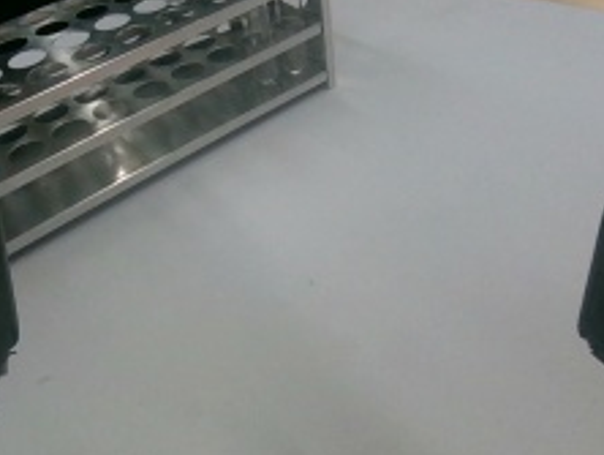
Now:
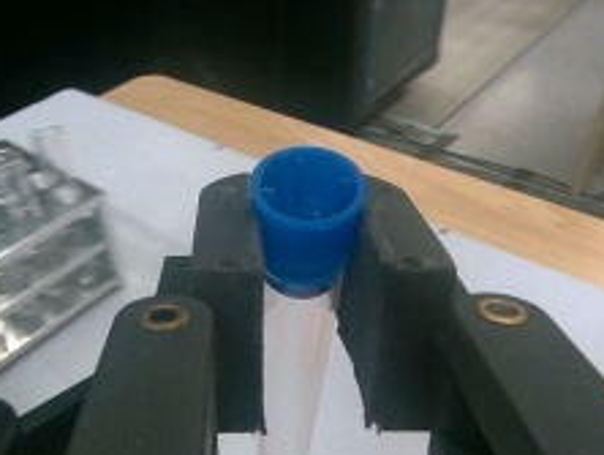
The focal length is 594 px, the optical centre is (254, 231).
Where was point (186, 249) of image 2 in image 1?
[398, 56]
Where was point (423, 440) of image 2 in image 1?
out of view
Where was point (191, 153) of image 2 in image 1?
out of view
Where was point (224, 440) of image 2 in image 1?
[450, 205]
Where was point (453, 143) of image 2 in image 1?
out of view
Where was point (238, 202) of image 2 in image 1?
moved
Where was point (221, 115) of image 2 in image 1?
out of view
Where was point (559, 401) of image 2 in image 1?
on the gripper
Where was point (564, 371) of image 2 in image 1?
on the gripper
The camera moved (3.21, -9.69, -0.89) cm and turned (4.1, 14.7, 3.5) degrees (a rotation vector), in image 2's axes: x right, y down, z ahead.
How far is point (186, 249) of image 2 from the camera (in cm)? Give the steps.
Match in image 1: (398, 56)
Lens distortion: small
Corrected for the turn = (398, 56) rotated by (-4.1, -14.7, -3.5) degrees = (233, 102)
Disparity in y = 102 - 249 = -147 px
Pixels from centre = 102 - 231 = -129 px
Depth = (focal length * move down - pixels from centre * move ahead) / disparity = (594 * (-9.69) - (-129) * (-0.89)) / (-147) = (-5755.86 - 114.81) / (-147) = -5870.67 / (-147) = 39.9 cm
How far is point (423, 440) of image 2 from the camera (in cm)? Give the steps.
Match in image 1: out of view, so can't triangulate
Depth by eye ~ 28.4 cm
